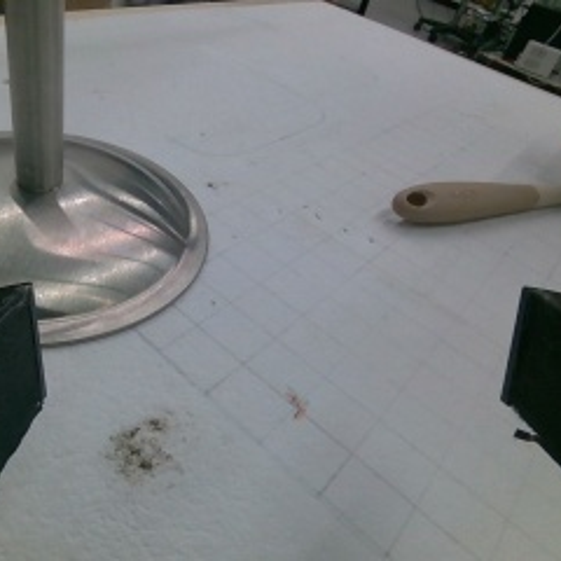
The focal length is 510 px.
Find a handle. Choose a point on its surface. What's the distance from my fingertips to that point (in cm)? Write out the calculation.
Where the fingertips would meet: pixel (265, 314), depth ≈ 11.4 cm
Handle: pixel (433, 204), depth ≈ 27.7 cm
Forward = object depth − fingertip depth = 27.7 − 11.4 = 16.3 cm
Right of the fingertips ≈ 10.6 cm
Down from the fingertips ≈ -4.9 cm
Total distance = √(forward² + right² + down²) = √(16.3² + 10.6² + (-4.9)²) = 20.1 cm
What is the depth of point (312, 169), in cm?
31.1
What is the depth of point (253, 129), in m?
0.335
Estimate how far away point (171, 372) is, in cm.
17.7
